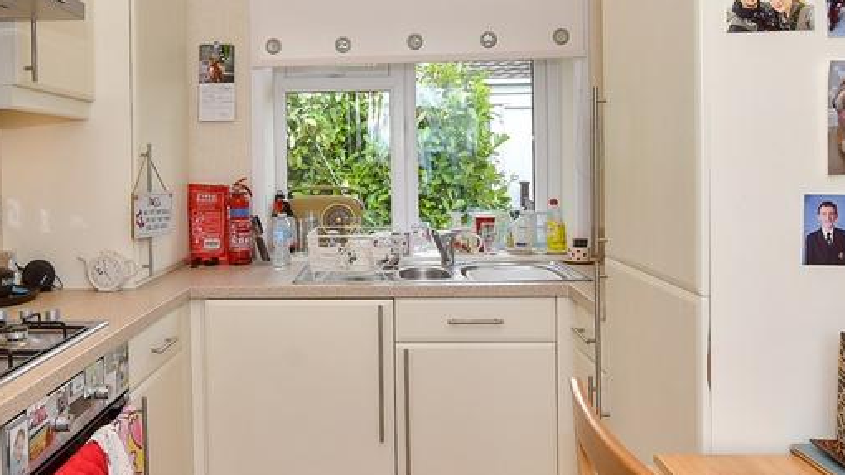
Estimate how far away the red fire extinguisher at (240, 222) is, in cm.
299.6
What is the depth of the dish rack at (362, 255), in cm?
270.7
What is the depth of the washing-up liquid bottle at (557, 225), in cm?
310.7
